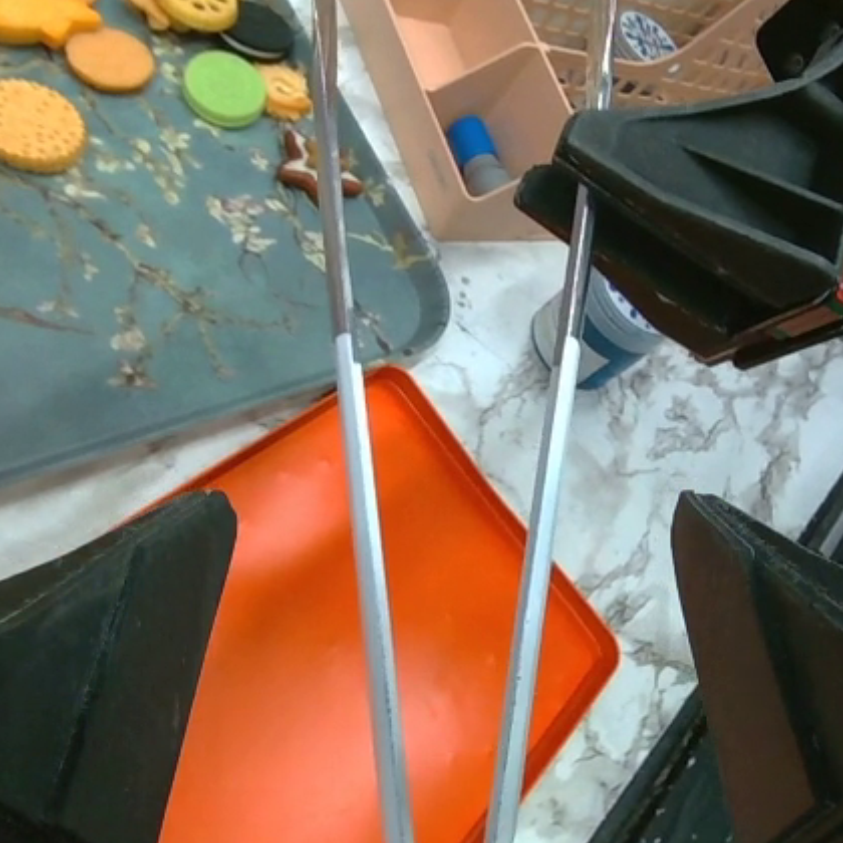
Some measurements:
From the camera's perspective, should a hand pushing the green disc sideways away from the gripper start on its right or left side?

right

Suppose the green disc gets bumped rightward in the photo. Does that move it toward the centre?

yes

